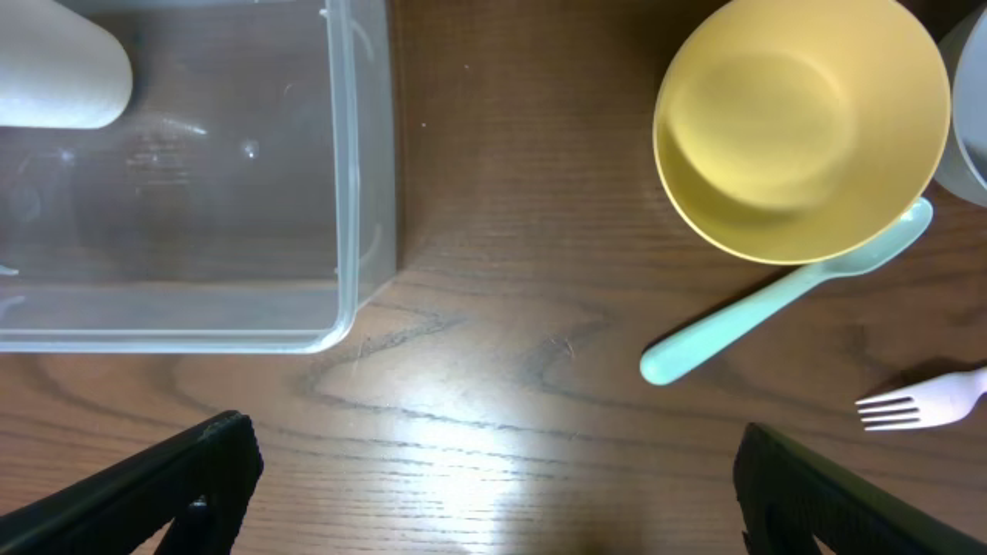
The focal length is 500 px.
Operator: sideways + vertical offset from gripper axis to the yellow bowl at (799,125)
Robot: 15.6 centimetres to the right, then 3.6 centimetres up
Operator: Tell me how much farther the gripper must advance to line up with the yellow bowl at (799,125).
Robot: 18.9 centimetres
Operator: What's the distance from the claw tips to the pale teal spoon at (771,301)?
Robot: 22.5 centimetres
Operator: How far the fingers are from the white fork at (926,404)?
Robot: 28.2 centimetres
